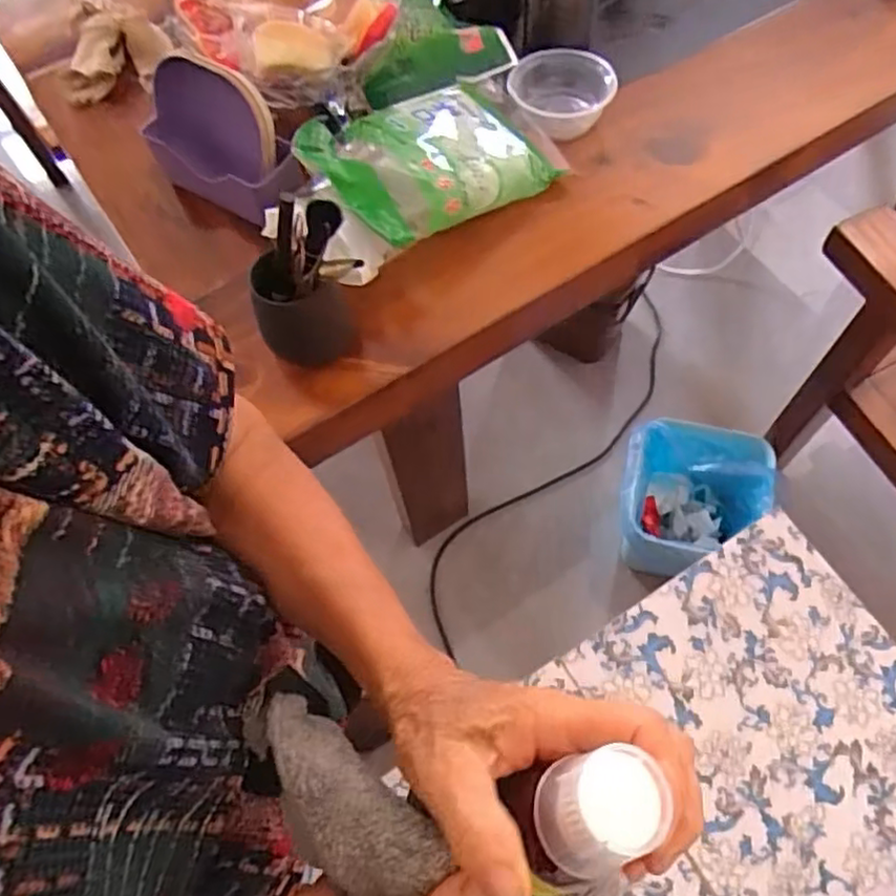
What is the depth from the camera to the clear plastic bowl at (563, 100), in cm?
77.2
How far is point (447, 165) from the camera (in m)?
0.646
